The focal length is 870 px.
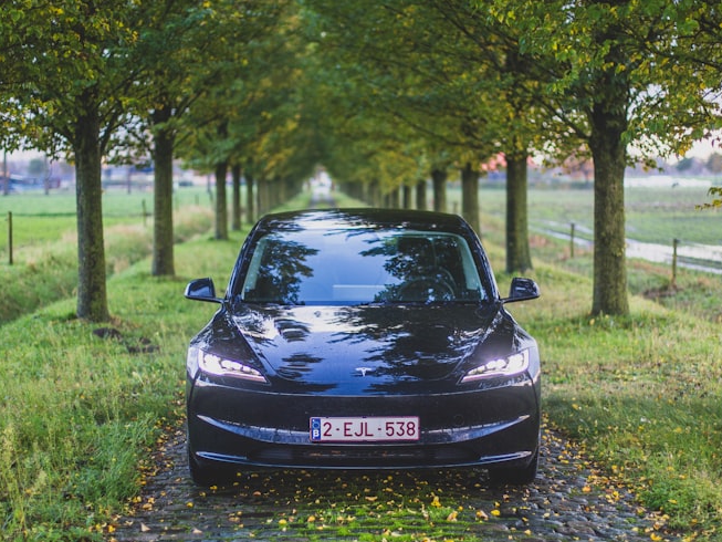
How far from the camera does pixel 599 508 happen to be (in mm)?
5462

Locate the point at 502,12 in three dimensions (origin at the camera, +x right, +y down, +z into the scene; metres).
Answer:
(1.34, -2.44, 8.23)

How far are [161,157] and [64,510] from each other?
1539 centimetres

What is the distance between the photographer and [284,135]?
1415 inches

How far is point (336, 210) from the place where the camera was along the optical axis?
7.58 m

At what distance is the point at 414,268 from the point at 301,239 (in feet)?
3.08

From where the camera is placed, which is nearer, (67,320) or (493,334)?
(493,334)

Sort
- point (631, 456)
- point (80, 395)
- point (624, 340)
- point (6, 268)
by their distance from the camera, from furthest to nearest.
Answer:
point (6, 268)
point (624, 340)
point (80, 395)
point (631, 456)

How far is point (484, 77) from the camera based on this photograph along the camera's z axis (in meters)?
14.2

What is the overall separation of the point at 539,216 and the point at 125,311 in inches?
1865

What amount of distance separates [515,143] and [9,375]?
9.40m

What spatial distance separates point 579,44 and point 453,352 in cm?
328

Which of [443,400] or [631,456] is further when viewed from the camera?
[631,456]

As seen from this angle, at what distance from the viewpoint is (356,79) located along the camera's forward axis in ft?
58.3

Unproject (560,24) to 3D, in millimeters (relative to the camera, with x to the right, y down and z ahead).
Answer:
(1718, -2122, 7512)

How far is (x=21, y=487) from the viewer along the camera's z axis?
18.2ft

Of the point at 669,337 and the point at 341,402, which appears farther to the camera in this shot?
the point at 669,337

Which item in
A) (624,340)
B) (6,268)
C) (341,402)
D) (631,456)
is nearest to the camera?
(341,402)

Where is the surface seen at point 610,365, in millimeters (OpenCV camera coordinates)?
(2851, 1079, 9849)

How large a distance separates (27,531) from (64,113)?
660cm

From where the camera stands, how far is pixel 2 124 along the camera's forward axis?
7.47 m

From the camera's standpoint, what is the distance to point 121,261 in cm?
2565

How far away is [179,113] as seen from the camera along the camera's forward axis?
18.3m
